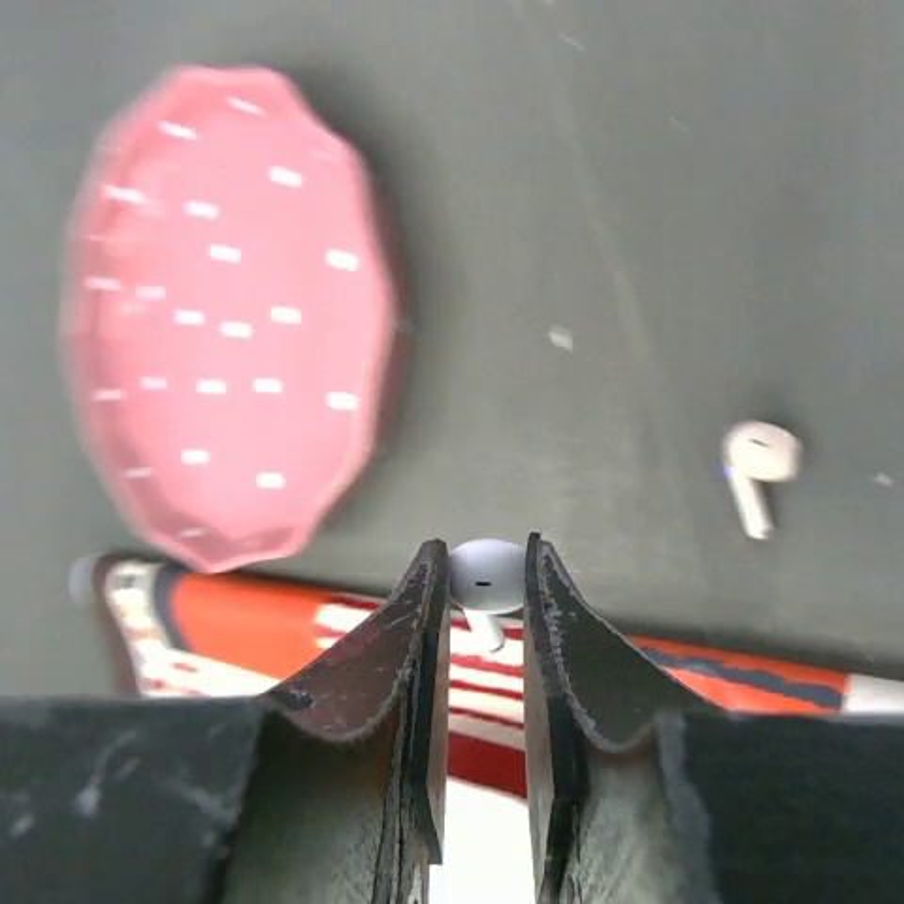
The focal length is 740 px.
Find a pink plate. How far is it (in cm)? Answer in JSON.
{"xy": [230, 300], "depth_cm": 30.4}
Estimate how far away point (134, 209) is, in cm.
32.9
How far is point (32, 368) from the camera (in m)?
0.41
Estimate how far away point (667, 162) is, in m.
0.21
